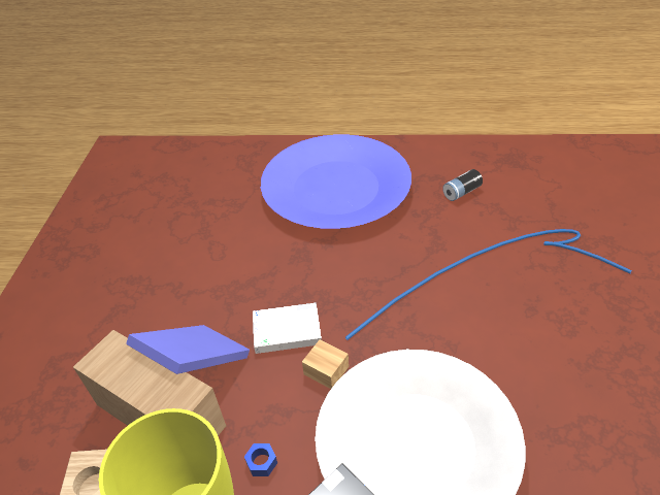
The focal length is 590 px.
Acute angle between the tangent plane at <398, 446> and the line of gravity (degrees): 90
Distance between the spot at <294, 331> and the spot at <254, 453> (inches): 5.5
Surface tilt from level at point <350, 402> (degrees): 30
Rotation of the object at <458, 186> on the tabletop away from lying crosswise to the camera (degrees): 35
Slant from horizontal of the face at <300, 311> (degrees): 0
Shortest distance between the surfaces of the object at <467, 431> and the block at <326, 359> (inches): 0.3
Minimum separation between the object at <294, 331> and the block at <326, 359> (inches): 0.4
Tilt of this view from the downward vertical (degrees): 45
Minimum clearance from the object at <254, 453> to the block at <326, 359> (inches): 3.4
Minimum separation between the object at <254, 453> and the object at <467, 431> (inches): 1.5
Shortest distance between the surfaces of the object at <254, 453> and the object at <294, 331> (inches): 4.4
